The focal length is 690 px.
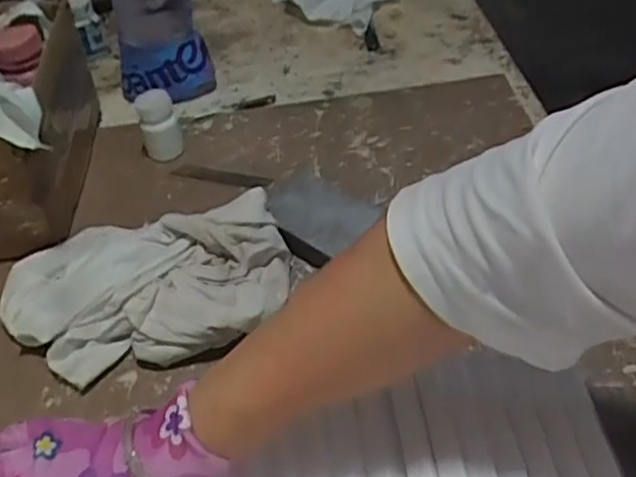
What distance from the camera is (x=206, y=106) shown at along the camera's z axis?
81.3 centimetres

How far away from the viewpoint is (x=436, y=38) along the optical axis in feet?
2.558

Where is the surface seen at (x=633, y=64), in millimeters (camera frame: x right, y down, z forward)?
(684, -377, 1481)

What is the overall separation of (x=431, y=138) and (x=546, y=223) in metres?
0.401

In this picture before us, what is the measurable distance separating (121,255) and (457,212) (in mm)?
321

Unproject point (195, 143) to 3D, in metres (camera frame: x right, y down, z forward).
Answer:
(-0.128, -0.099, 0.719)

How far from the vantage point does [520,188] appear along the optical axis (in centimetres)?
30.1

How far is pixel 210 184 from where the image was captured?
688 millimetres

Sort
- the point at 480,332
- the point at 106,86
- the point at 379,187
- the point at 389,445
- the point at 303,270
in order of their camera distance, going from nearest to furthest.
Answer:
the point at 480,332 → the point at 389,445 → the point at 303,270 → the point at 379,187 → the point at 106,86

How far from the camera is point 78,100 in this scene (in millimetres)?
758

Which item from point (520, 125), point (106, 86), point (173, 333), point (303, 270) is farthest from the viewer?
point (106, 86)

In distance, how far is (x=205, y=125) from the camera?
74.3cm

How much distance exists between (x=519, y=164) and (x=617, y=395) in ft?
0.798

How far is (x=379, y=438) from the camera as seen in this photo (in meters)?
0.399

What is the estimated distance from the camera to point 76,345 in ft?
1.711

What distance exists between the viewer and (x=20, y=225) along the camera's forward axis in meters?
0.591

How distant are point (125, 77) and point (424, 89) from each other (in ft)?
1.185

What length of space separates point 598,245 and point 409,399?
0.686 feet

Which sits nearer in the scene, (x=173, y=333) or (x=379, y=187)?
(x=173, y=333)

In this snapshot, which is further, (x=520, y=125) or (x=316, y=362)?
(x=520, y=125)

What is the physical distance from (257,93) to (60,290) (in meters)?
0.397

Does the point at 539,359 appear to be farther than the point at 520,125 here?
No

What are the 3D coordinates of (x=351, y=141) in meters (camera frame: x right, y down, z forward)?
(0.034, -0.097, 0.689)
